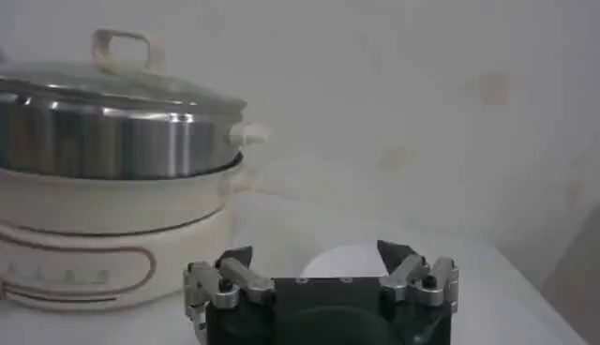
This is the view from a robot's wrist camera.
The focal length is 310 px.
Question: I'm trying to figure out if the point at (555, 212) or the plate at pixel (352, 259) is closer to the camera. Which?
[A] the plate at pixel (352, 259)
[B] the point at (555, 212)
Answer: [A] the plate at pixel (352, 259)

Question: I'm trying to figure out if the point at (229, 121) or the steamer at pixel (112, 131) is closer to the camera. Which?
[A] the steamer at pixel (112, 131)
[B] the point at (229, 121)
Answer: [A] the steamer at pixel (112, 131)

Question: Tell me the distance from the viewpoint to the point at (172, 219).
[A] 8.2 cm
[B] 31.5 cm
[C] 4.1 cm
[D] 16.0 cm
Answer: [B] 31.5 cm

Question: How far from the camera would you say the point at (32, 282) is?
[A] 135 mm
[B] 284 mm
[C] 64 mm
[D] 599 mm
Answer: [B] 284 mm

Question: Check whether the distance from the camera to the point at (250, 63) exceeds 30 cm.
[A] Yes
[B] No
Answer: [A] Yes

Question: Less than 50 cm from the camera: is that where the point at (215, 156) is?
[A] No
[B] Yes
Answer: [B] Yes

